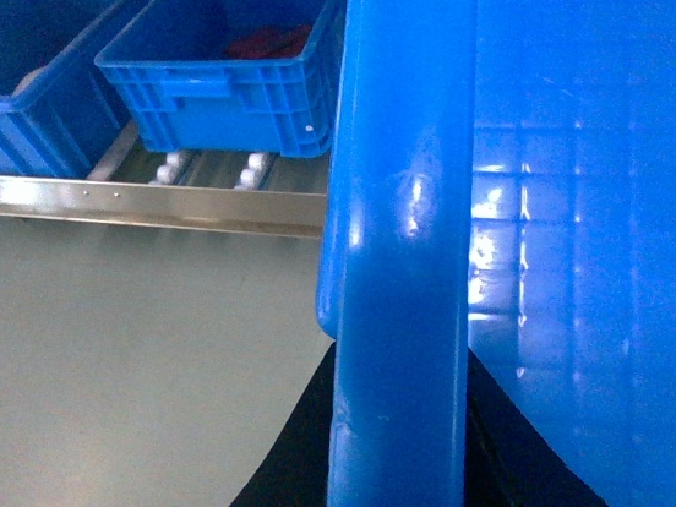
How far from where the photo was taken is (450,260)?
6.6cm

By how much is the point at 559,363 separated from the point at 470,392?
0.14 metres

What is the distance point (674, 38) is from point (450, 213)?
230mm

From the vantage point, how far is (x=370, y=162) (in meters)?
0.07

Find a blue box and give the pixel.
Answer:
(230, 66)

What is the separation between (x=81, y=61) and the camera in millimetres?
779

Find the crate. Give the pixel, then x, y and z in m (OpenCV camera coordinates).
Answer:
(402, 262), at (0.008, 0.001, 0.065)

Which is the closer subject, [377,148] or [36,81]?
[377,148]

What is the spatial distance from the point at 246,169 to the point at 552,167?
2.012ft

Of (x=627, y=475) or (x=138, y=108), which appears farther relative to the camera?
(x=138, y=108)

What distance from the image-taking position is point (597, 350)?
7.64 inches

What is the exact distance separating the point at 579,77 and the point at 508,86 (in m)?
0.03

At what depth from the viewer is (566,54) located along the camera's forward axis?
0.23m

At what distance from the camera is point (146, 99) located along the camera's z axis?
700mm

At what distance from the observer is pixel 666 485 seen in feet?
0.62

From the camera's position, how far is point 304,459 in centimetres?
6.7

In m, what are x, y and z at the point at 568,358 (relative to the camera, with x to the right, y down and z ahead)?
(0.092, 0.042, 0.195)

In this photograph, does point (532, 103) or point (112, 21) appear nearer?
point (532, 103)

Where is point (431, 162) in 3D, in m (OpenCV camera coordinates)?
(0.013, -0.013, 0.068)
